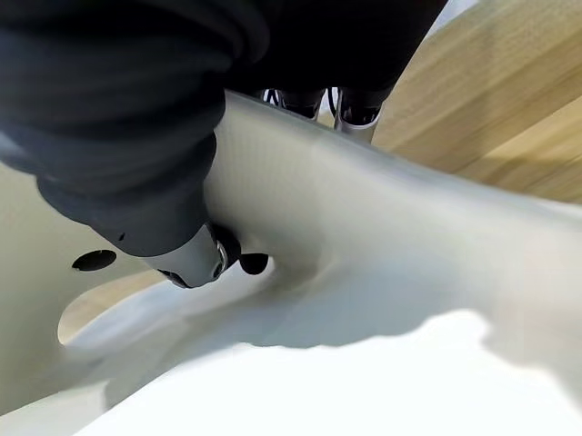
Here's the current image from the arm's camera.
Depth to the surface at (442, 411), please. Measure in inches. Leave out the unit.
3.0
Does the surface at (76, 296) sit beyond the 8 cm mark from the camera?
Yep
